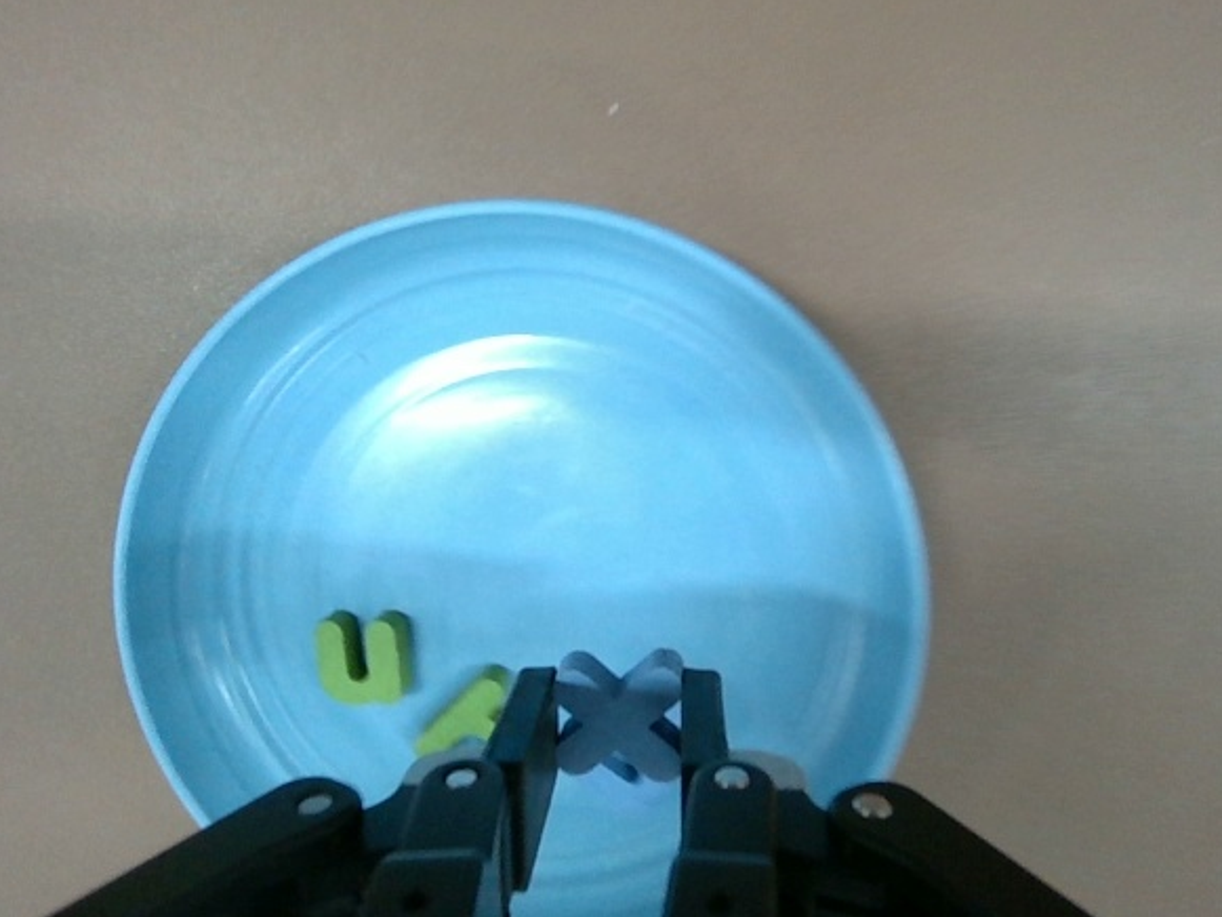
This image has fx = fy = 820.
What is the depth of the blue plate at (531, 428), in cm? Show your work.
Real size ≈ 18.9 cm
Edge pixels: (121, 521), (907, 489)
Apparent size = √((907 − 121)² + (521 − 489)²) = 787 px
Distance = focal length × real size / apparent size = 820 × 18.9 / 787 = 19.7 cm
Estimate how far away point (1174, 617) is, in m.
0.23
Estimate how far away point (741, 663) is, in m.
0.22
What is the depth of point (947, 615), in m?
0.23
